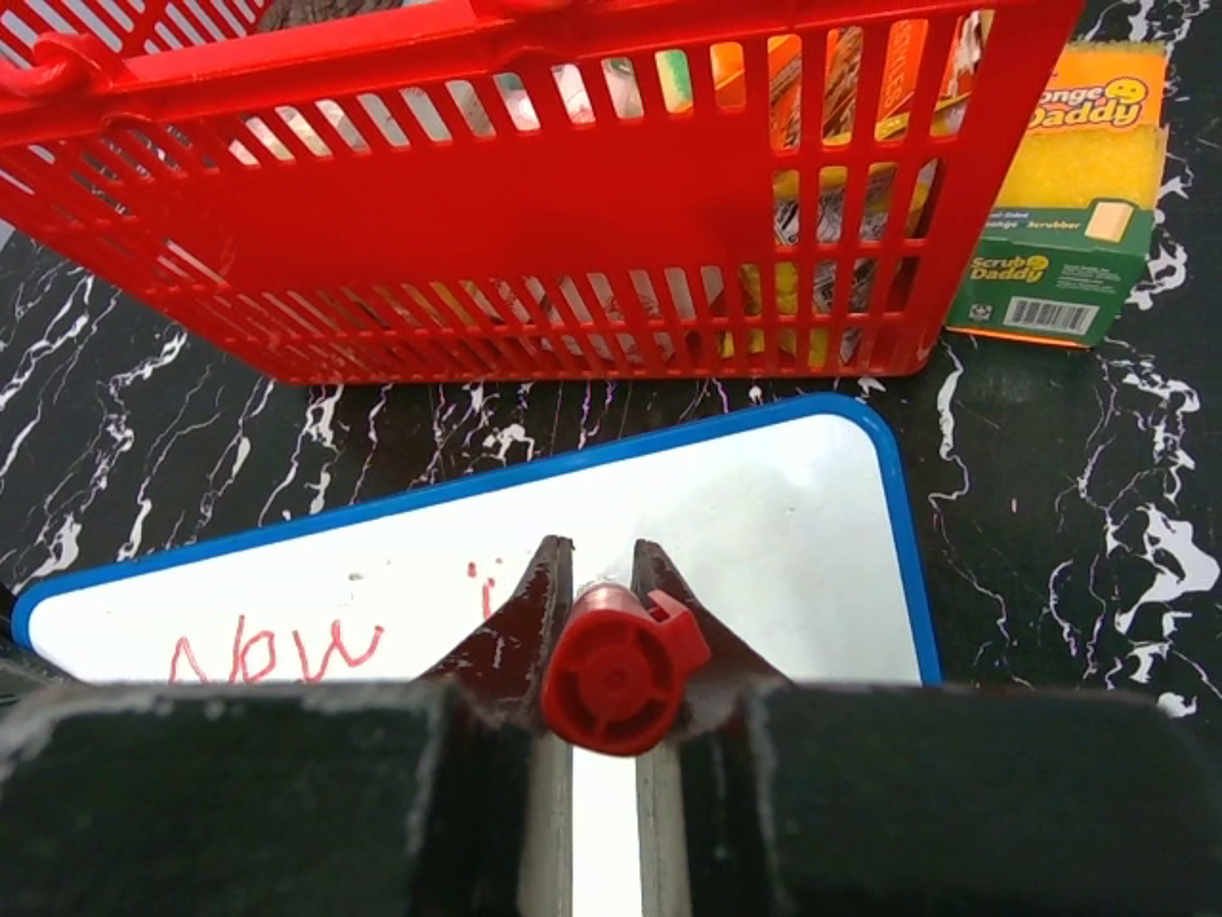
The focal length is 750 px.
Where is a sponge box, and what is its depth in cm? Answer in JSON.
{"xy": [1058, 262], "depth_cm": 31.0}
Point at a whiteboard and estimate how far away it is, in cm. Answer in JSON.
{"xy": [774, 505], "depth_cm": 21.6}
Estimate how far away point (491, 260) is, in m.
0.307
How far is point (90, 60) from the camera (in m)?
0.218
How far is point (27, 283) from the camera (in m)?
0.605
